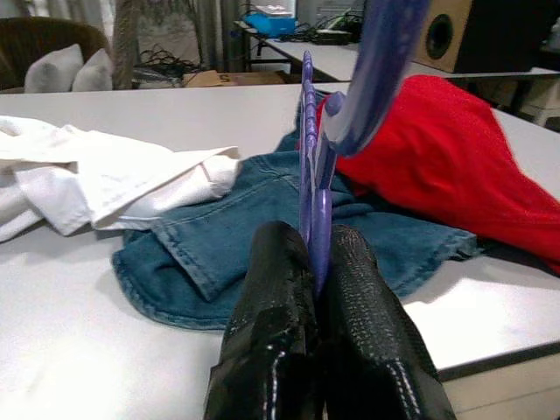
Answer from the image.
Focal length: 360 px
Determine whether point [87, 359] or point [361, 107] is closer to the camera. Return JSON. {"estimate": "point [361, 107]"}
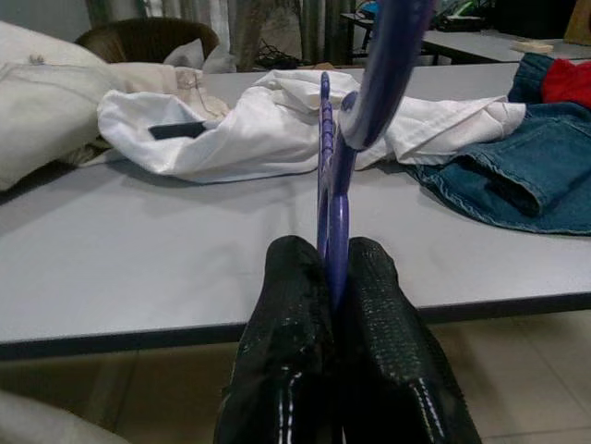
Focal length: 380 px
Determine whether point [14, 305] or point [355, 260] is closer to the camera. Return JSON. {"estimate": "point [355, 260]"}
